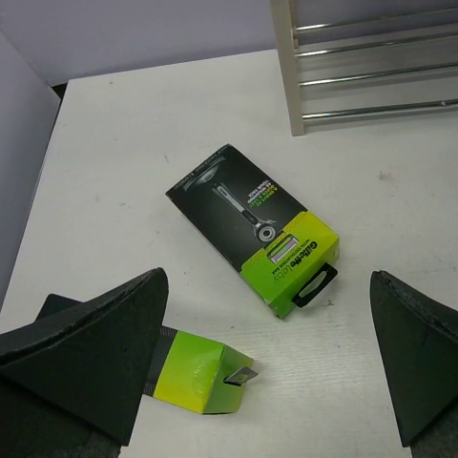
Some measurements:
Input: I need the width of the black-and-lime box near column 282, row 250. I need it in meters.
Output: 0.095 m
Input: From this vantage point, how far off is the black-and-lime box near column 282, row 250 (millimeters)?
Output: 375 mm
